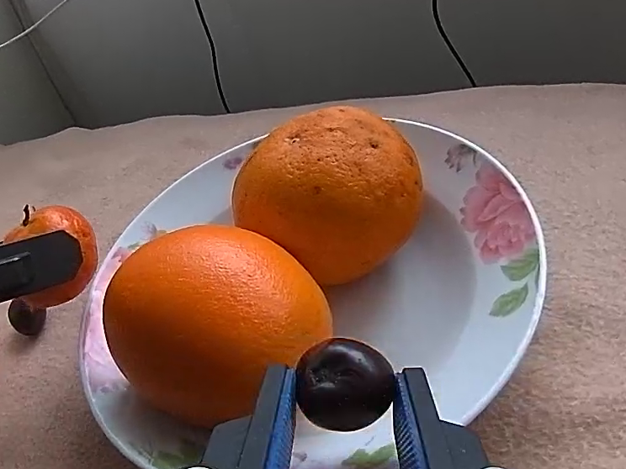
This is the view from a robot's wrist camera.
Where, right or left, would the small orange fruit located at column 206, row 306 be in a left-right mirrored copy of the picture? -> right
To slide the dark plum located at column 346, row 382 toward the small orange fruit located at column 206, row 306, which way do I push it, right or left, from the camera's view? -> left
